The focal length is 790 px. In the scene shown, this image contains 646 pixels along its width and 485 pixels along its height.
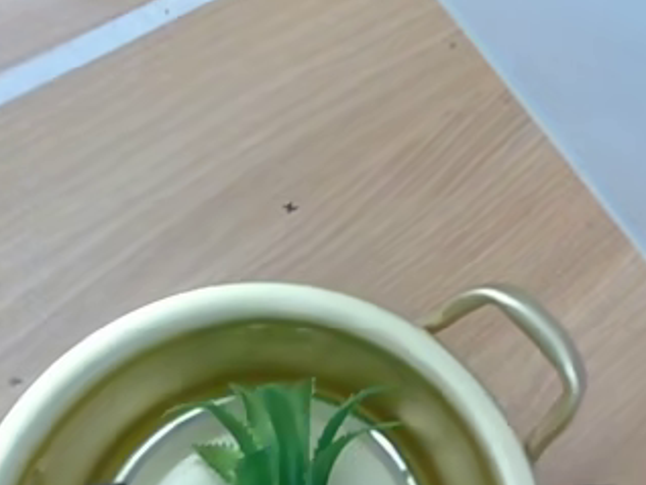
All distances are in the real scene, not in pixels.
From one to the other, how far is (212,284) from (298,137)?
74 mm

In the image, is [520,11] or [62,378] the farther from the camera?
[520,11]

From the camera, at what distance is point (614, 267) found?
0.336 metres

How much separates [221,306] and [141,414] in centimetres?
5.1

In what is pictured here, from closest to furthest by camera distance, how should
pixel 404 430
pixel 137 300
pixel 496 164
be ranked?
pixel 404 430, pixel 137 300, pixel 496 164

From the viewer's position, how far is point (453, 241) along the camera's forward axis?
1.100 feet

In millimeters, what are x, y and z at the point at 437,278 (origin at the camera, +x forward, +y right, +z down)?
(329, 48, 15)

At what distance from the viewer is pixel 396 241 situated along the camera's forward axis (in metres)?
0.334

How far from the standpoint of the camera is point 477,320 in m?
0.324

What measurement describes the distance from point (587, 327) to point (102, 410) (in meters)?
0.196

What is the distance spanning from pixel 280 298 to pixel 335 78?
14.8cm

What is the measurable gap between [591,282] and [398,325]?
131 mm

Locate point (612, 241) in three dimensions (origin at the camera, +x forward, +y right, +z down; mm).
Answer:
(340, 129, -1)

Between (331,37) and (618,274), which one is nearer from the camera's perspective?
(618,274)

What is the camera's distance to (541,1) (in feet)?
1.027

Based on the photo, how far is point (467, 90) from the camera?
36.1 centimetres

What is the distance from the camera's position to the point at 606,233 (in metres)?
0.341

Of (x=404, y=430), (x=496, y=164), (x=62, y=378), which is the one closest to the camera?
(x=62, y=378)

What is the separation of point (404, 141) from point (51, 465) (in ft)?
0.635

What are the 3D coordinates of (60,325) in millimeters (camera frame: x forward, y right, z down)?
(313, -97, 32)

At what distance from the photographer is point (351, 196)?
34.0cm

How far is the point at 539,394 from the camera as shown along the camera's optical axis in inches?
12.35

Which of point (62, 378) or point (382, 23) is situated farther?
point (382, 23)
